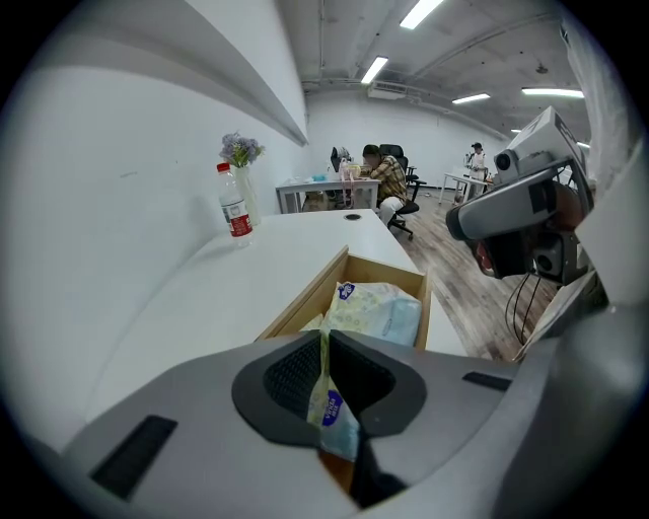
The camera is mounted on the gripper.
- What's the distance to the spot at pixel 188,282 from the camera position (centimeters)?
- 29.8 cm.
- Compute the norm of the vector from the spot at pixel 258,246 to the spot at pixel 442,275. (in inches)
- 63.0 in.
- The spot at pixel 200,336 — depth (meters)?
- 0.191 m.
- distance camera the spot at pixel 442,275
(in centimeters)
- 125.9 cm.
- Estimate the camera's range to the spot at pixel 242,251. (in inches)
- 15.6 in.
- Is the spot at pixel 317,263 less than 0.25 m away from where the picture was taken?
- No.
